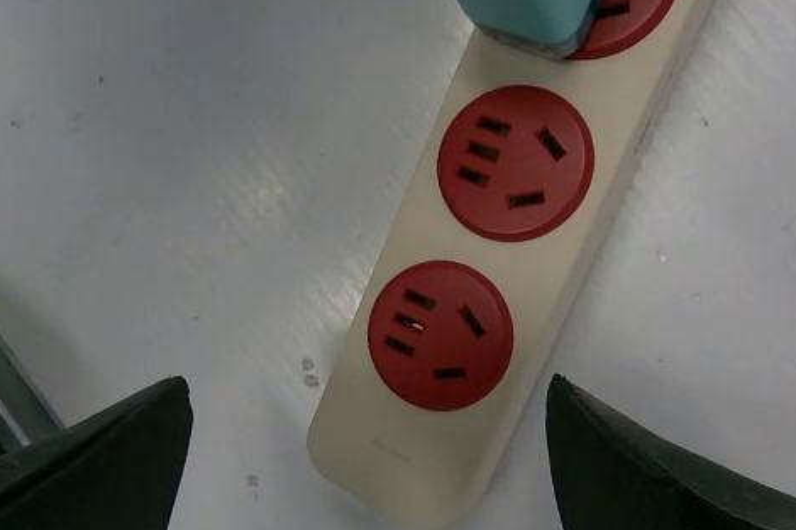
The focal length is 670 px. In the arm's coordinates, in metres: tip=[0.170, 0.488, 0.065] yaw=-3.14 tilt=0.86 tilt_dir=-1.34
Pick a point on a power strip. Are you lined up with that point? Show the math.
Power strip: pixel (414, 441)
Where the gripper would land if lowered vertically: (387, 384)
Error right in the image ≈ 0.006 m
Error up in the image ≈ -0.014 m
Image right, in the arm's axes = (cos(yaw), sin(yaw)) = (cos(-3.14), sin(-3.14)) = (-1.000, -0.002)
Image up, in the arm's axes = (-sin(yaw), cos(yaw)) = (0.002, -1.000)
Move = error right × image right + error up × image up = 0.006 × (-1.000, -0.002) + (-0.014) × (0.002, -1.000) = (-0.006, 0.014) m
New position = tip + move = (0.170, 0.488) + (-0.006, 0.014) = (0.164, 0.502) m
Length of the move = √((-0.006)² + 0.014²) = 0.015 m
Lined up (within 0.02 m)? 0.015 < 0.02, so yes
